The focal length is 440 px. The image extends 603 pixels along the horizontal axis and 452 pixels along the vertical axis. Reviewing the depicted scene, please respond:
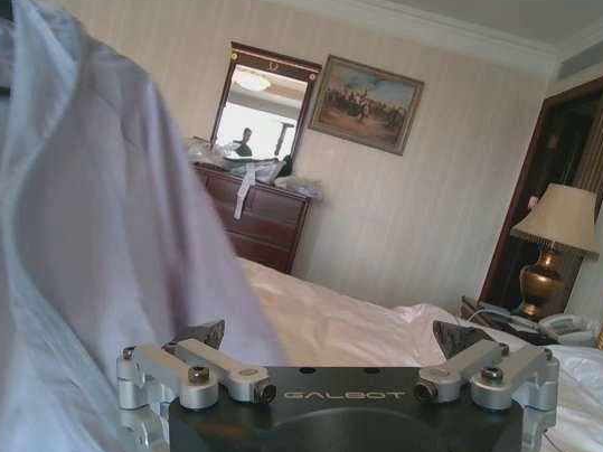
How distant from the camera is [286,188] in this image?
3.26 m

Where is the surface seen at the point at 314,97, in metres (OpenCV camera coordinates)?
(0.110, -1.051, 3.597)

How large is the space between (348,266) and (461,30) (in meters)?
2.12

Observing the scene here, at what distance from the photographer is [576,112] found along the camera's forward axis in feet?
10.60

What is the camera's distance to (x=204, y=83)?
3.65 meters

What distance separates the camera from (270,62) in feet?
11.60

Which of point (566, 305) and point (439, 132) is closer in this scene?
point (566, 305)

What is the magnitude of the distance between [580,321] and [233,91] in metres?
2.90

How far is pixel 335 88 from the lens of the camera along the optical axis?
3580 mm

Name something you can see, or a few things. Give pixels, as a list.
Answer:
- jacket (79, 237)

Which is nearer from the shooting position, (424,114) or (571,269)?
(571,269)

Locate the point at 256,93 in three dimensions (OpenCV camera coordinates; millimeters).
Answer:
(-365, -1084, 3588)

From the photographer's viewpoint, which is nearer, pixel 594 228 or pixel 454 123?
pixel 594 228

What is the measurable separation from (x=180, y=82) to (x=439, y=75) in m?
2.13

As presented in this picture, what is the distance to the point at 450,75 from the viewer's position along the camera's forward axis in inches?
138.61

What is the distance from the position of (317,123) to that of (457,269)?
1688 millimetres

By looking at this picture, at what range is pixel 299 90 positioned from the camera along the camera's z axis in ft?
11.70

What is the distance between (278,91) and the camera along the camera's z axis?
140.82 inches
